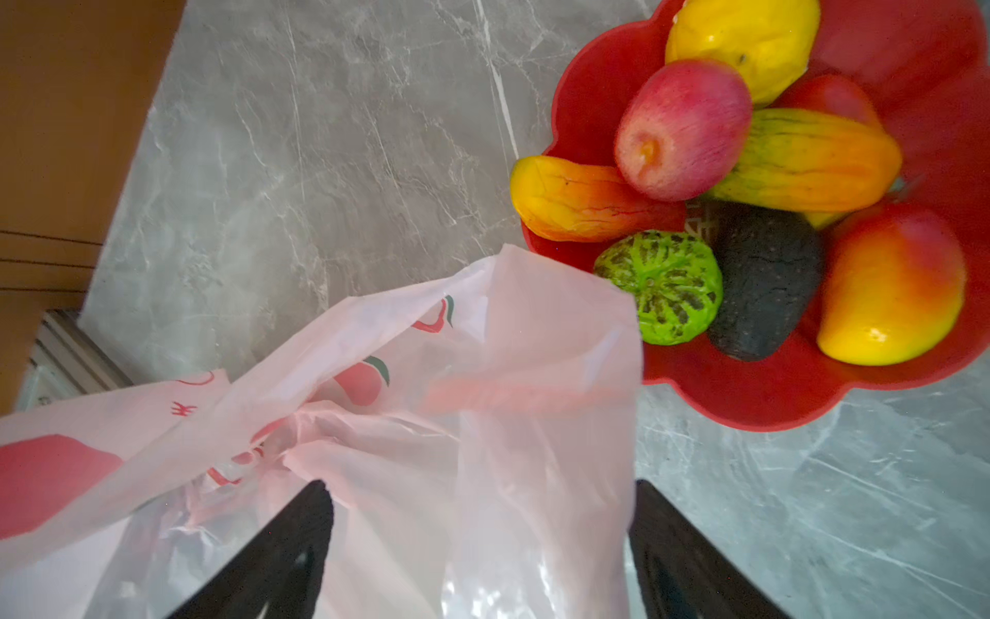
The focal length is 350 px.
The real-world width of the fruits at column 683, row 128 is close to 5.8 cm.
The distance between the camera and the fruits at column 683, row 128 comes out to 16.1 cm.
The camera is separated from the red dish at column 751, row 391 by 20.6 cm.
